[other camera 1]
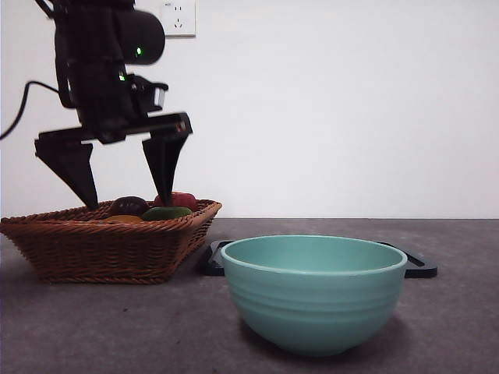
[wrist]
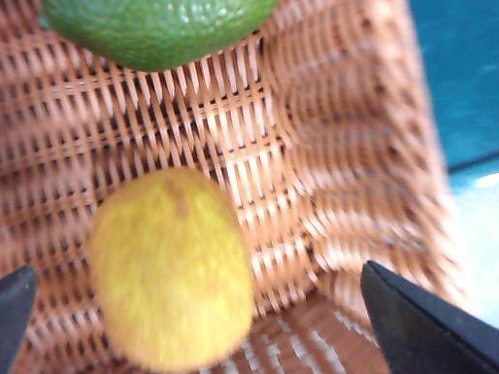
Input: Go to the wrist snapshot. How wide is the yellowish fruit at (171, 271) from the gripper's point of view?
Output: 2 inches wide.
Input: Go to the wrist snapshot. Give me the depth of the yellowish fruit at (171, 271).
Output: Close to 6 inches.
